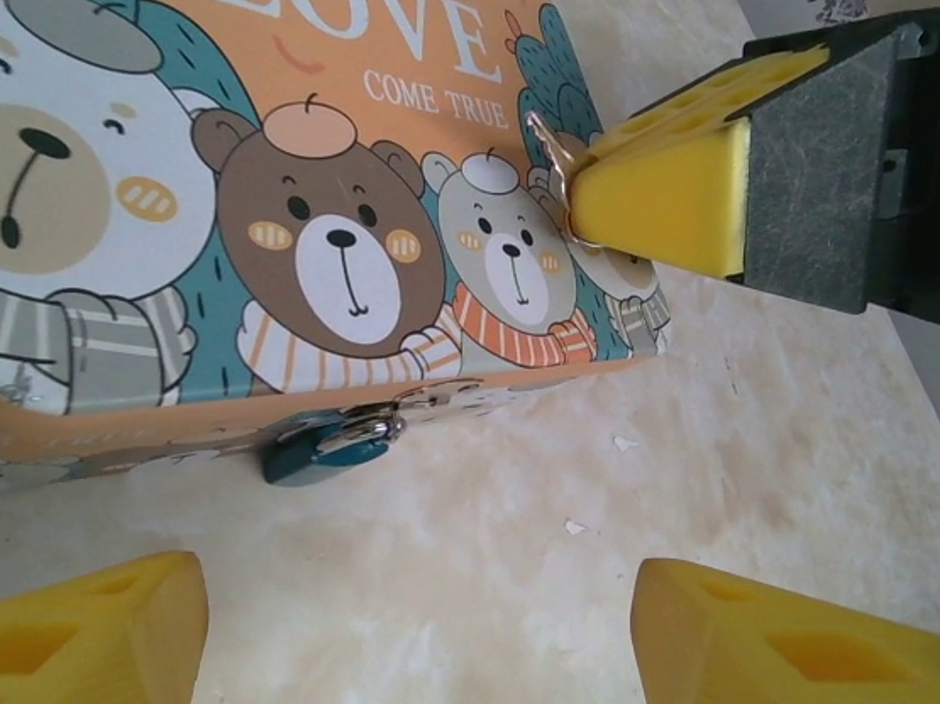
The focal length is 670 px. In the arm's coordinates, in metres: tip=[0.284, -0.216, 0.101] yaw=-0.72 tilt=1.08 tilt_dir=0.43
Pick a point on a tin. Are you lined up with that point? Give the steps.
Tin: at (307, 156)
Spot straight below the gripper: (364, 599)
Error right in the image ≈ -0.019 m
Error up in the image ≈ 0.079 m
Image right, in the arm's axes = (cos(yaw), sin(yaw)) = (cos(-0.72), sin(-0.72)) = (0.752, -0.659)
Image up, in the arm's axes = (-sin(yaw), cos(yaw)) = (0.659, 0.752)
Move = error right * image right + error up * image up = -0.019 * (0.752, -0.659) + 0.079 * (0.659, 0.752) = (0.038, 0.072) m
Target = tip + move = (0.284, -0.216) + (0.038, 0.072) = (0.322, -0.144) m
Length of the move = sqrt(0.038^2 + 0.072^2) = 0.081 m
Lined up (within 0.02 m)? 0.081 >= 0.02, so no
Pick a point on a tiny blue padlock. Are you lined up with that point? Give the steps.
Tiny blue padlock: at (327, 442)
Spot straight below the gripper: (364, 599)
Error right in the image ≈ 0.011 m (measured in the arm's xy plane; from this camera angle, the point appears left of the landing spot)
Error up in the image ≈ 0.039 m
Image right, in the arm's axes = (cos(yaw), sin(yaw)) = (cos(-0.72), sin(-0.72)) = (0.752, -0.659)
Image up, in the arm's axes = (-sin(yaw), cos(yaw)) = (0.659, 0.752)
Move = error right * image right + error up * image up = 0.011 * (0.752, -0.659) + 0.039 * (0.659, 0.752) = (0.034, 0.022) m
Target = tip + move = (0.284, -0.216) + (0.034, 0.022) = (0.318, -0.194) m
Length of the move = sqrt(0.034^2 + 0.022^2) = 0.040 m
Lined up (within 0.02 m)? 0.040 >= 0.02, so no
